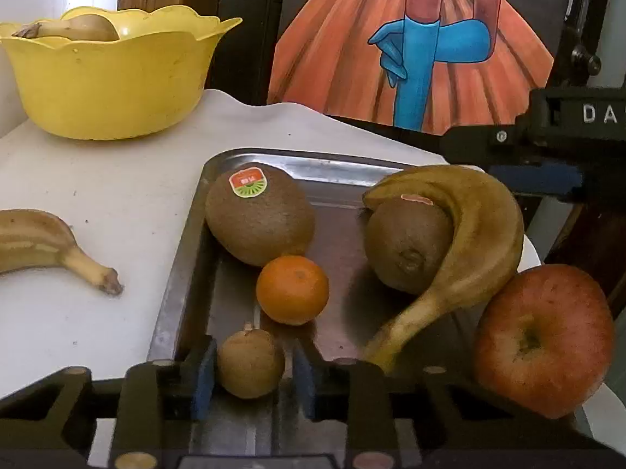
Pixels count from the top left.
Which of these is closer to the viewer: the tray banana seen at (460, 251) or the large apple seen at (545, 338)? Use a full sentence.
Between the tray banana seen at (460, 251) and the large apple seen at (545, 338), the one closer to the camera is the large apple.
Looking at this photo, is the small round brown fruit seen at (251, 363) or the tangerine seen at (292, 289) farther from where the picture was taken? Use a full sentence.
Of the small round brown fruit seen at (251, 363) and the tangerine seen at (292, 289), the one with the larger depth is the tangerine.
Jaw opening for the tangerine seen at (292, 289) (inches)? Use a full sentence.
In reality, the tangerine seen at (292, 289) is 1.3 inches wide.
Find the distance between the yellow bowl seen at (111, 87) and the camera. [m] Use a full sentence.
Along the camera's viewing axis, the yellow bowl seen at (111, 87) is 0.263 meters out.
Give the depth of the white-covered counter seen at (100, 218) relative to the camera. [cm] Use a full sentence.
The distance from the camera to the white-covered counter seen at (100, 218) is 24.0 centimeters.
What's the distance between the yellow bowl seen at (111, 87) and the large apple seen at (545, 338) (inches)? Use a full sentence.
The yellow bowl seen at (111, 87) and the large apple seen at (545, 338) sit about 11.7 inches from each other.
